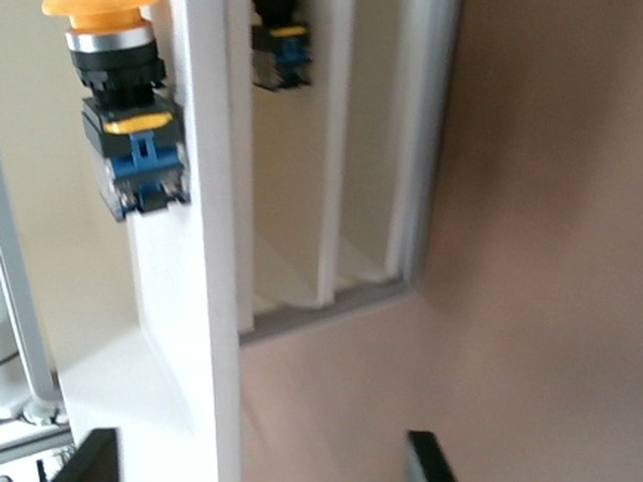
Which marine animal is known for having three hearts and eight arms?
The octopus is known for having three hearts and eight arms.
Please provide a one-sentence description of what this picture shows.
The picture shows a close view of a white divided bin or shelf next to a plain brownish surface, with electrical switch components at the upper left and the dark tips of a gripper along the bottom edge.
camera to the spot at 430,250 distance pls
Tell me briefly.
About 442 mm from the camera.
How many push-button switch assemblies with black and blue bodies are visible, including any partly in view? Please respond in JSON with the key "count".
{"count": 2}
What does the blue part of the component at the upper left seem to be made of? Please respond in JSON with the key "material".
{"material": "plastic"}
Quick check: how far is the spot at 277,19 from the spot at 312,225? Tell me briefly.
About 138 mm apart.
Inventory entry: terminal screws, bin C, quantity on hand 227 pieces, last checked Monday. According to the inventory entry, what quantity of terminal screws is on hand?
227 pieces
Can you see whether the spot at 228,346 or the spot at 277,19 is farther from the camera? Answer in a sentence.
The spot at 277,19 is farther.
